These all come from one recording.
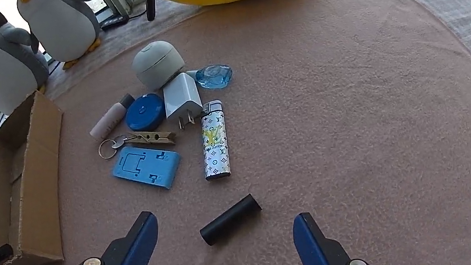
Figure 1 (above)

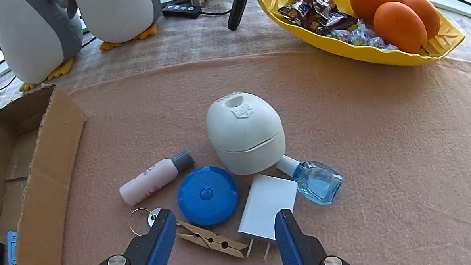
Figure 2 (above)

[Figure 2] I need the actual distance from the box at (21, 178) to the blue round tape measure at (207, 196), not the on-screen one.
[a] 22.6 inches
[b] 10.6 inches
b
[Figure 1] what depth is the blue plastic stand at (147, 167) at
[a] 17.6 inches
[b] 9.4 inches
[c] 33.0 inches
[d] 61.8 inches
b
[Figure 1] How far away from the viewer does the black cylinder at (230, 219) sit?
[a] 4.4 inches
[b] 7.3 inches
b
